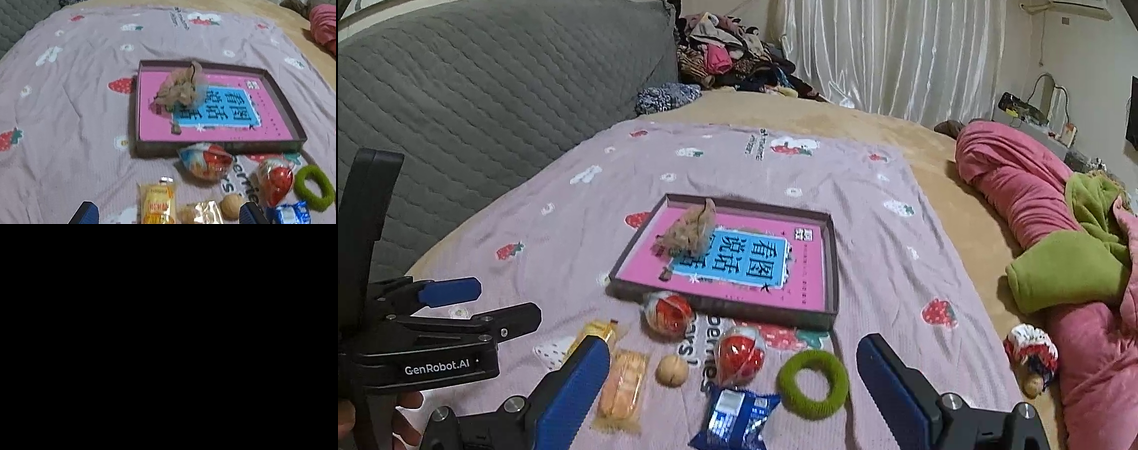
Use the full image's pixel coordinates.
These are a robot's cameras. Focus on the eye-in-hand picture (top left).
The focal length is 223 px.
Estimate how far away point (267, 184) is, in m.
0.277
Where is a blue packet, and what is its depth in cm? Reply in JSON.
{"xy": [293, 221], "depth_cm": 24.9}
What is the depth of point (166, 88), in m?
0.401
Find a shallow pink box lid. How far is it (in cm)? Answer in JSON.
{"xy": [293, 121], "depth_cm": 39.9}
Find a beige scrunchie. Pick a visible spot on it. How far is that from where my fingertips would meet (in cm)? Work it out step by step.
Where the fingertips would meet: pixel (170, 203), depth: about 13.1 cm
Beige scrunchie: pixel (182, 86), depth: about 38.3 cm
Ahead = object depth - fingertip depth = 38.3 - 13.1 = 25.2 cm
Right of the fingertips: about 2.0 cm
Down from the fingertips: about -13.8 cm
Total distance = sqrt(ahead^2 + right^2 + down^2) = sqrt(25.2^2 + 2.0^2 + (-13.8)^2) = 28.8 cm
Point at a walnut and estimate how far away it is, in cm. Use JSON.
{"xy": [230, 206], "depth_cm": 26.9}
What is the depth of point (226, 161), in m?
0.296
